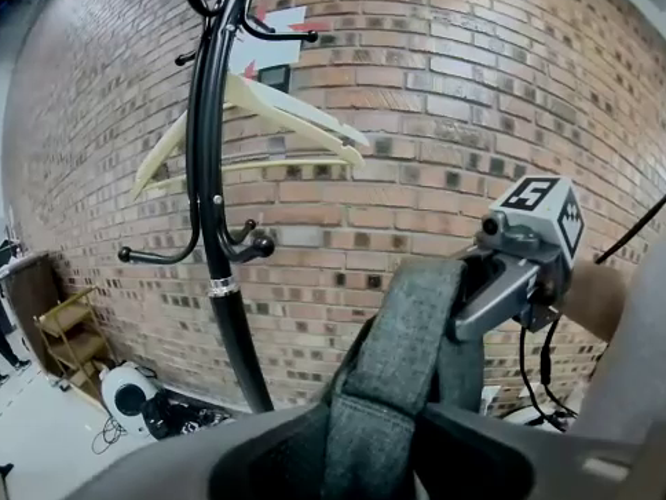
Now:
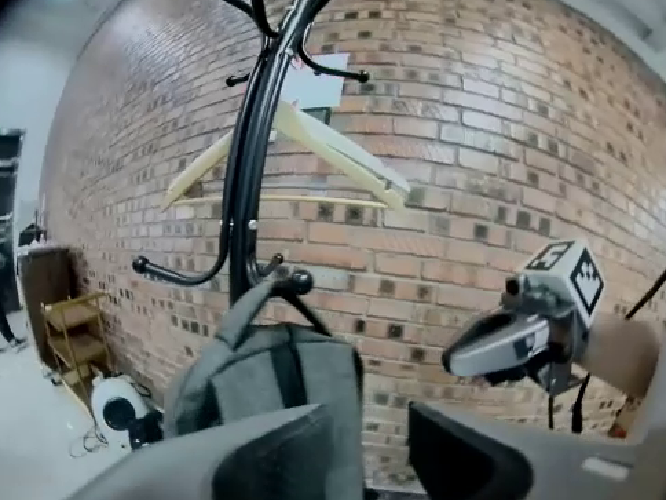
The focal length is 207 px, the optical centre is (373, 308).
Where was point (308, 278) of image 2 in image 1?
[269, 243]
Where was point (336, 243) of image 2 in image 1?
[308, 200]
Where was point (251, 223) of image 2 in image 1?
[215, 198]
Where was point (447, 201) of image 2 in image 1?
[416, 150]
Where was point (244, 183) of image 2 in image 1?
[203, 161]
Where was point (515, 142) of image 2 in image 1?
[488, 88]
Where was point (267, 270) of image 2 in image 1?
[240, 237]
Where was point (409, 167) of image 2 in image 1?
[375, 117]
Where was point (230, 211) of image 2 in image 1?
[195, 189]
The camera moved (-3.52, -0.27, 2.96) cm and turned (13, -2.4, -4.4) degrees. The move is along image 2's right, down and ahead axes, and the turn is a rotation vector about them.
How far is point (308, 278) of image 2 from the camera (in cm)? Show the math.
In image 1: (269, 243)
Lens distortion: too large to triangulate
Depth ≈ 16.7 cm
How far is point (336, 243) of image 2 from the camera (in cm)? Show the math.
In image 1: (308, 200)
Lens distortion: too large to triangulate
Depth ≈ 52.6 cm
